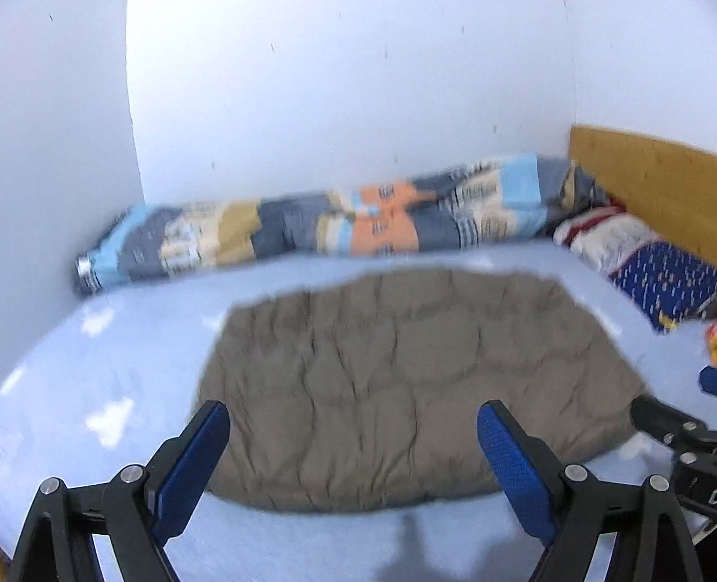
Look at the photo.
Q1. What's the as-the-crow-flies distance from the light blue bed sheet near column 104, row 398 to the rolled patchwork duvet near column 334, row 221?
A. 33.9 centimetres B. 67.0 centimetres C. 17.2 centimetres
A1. B

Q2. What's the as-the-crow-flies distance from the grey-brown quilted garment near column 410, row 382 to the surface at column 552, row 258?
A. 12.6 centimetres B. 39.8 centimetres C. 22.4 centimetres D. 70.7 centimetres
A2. D

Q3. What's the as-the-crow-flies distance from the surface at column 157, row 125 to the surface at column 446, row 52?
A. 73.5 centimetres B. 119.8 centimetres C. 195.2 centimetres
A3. B

